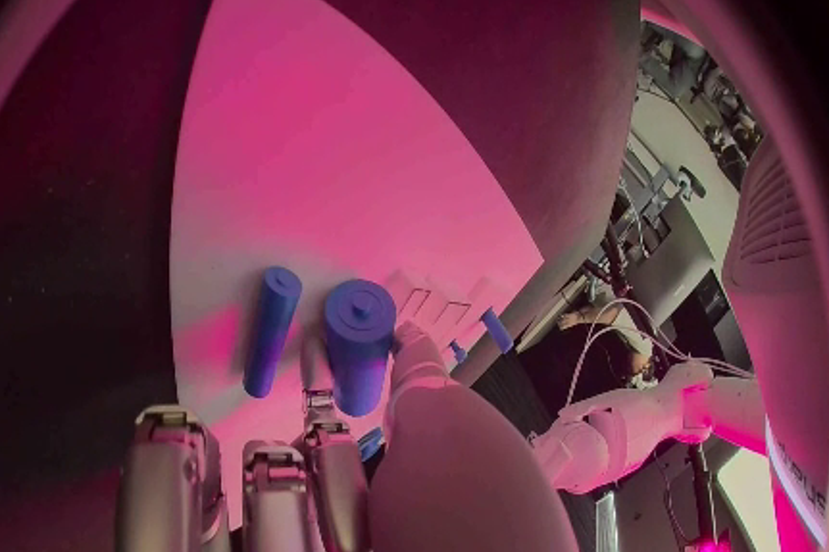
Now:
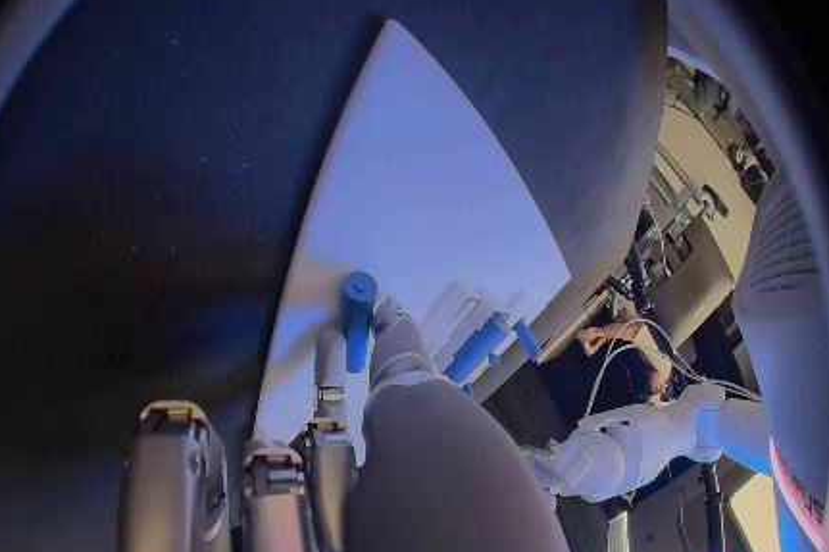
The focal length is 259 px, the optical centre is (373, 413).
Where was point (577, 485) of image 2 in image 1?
[559, 479]
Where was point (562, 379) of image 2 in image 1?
[543, 368]
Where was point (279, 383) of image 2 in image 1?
[202, 406]
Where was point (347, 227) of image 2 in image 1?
[234, 223]
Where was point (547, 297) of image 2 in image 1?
[518, 284]
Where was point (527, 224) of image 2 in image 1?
[484, 199]
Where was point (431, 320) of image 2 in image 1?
hidden
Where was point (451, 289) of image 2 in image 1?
[394, 281]
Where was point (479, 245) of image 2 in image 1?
[423, 226]
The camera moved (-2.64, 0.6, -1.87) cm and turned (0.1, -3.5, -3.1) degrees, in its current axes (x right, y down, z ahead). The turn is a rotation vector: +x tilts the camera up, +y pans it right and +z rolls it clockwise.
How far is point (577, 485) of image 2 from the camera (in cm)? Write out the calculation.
Same point in image 1: (559, 479)
Lens distortion: too large to triangulate
Depth ≈ 30.1 cm
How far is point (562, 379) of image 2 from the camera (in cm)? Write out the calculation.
Same point in image 1: (543, 368)
Lens distortion: too large to triangulate
Depth ≈ 198.0 cm
